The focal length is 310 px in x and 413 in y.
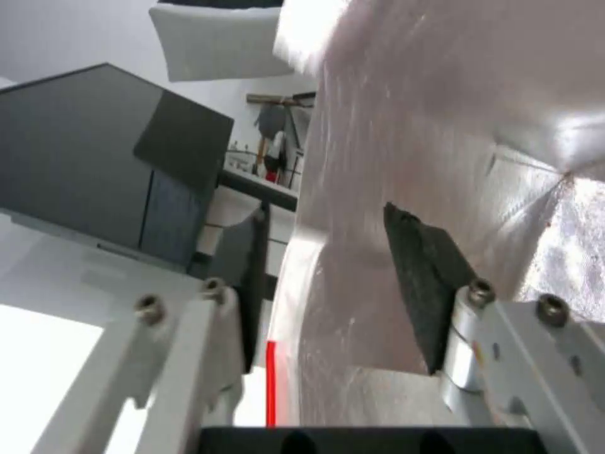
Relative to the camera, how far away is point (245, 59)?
4.987 ft

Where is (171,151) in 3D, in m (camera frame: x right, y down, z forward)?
(-0.405, -0.174, 0.938)

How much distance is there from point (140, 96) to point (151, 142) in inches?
11.72

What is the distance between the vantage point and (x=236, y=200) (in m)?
1.294

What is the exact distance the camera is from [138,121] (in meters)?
0.983

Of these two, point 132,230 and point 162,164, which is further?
point 162,164

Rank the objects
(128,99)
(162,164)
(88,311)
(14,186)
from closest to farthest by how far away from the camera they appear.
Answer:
(14,186), (88,311), (162,164), (128,99)

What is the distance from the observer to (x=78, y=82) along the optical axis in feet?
3.234

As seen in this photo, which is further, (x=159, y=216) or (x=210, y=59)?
(x=210, y=59)

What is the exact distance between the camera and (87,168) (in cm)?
70.2

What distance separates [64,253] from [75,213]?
0.249 meters

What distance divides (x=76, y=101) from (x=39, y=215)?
47.4cm

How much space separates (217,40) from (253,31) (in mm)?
163

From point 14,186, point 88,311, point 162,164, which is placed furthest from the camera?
point 162,164

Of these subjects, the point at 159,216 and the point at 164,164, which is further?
the point at 164,164

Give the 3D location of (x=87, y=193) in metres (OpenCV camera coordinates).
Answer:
(-0.457, -0.053, 0.642)

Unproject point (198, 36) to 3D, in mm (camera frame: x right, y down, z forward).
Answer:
(-452, -614, 1309)

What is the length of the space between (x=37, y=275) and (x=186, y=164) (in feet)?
1.360

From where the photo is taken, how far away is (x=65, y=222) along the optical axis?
565mm

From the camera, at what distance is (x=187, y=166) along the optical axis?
0.917m

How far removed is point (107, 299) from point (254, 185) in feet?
2.303

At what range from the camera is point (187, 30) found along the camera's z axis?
4.176 ft

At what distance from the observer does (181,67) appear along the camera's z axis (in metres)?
1.503
